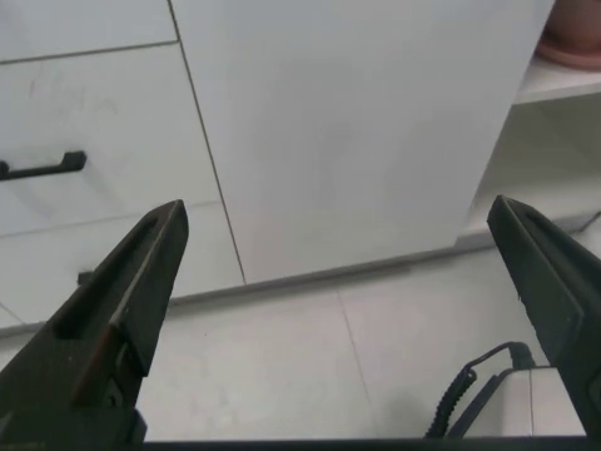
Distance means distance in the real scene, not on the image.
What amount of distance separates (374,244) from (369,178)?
0.528 feet

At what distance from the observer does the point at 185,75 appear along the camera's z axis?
406 mm

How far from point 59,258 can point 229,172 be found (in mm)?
277

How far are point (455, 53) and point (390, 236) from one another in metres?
0.31

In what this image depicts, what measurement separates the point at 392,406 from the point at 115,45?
642 mm

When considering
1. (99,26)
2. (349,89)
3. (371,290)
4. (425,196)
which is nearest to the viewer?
(99,26)

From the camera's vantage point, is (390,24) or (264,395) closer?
(390,24)

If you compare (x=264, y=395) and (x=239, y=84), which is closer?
(x=239, y=84)

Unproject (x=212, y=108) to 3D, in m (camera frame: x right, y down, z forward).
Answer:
(-0.093, -0.123, 0.438)

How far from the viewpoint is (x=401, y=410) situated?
2.228 ft

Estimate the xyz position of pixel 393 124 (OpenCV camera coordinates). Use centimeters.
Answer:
(11.3, -12.2, 50.3)

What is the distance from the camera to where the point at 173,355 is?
2.453 feet

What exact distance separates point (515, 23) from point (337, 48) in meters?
0.19

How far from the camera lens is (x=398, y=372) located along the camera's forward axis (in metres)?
0.72

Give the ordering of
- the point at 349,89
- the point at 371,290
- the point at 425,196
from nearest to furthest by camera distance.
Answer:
the point at 349,89, the point at 425,196, the point at 371,290

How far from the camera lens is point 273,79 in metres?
0.43

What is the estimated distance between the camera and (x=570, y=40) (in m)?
0.59

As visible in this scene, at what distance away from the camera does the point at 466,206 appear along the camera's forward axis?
2.174 ft

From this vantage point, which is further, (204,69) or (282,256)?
(282,256)

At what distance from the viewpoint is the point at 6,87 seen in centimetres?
38.6

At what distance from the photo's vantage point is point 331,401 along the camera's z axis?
2.267 feet

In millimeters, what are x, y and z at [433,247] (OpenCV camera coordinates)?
(239, 40, 739)

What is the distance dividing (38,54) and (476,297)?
2.551ft
